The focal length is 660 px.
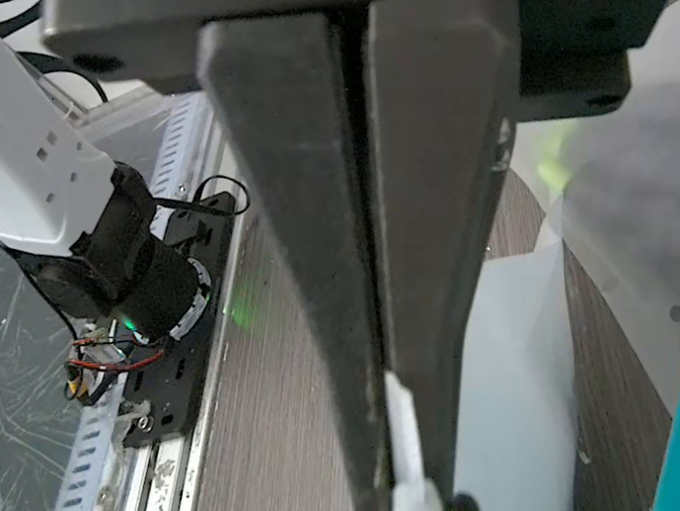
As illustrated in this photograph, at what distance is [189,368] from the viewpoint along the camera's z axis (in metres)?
0.53

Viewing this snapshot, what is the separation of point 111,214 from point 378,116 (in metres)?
0.39

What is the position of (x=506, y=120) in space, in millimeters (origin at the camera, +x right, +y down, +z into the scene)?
(24, -18, 92)

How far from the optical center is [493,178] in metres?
0.09

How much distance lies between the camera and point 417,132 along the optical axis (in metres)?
0.09

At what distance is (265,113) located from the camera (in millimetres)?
98

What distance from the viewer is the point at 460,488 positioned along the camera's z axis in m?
0.34

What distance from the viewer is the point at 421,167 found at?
0.309 feet

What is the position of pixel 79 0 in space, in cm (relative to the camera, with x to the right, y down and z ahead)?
(-3.8, -3.6, 10.3)

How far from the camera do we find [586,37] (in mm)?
119

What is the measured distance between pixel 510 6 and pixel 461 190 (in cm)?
2.6

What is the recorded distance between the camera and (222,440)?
0.49 metres

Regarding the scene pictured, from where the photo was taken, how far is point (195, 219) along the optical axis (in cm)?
60.5

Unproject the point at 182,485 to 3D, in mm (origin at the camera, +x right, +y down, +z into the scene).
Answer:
(-101, 139, 498)

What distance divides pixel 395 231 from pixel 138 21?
48 mm

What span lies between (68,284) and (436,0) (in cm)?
41.8

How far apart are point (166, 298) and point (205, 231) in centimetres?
8.1
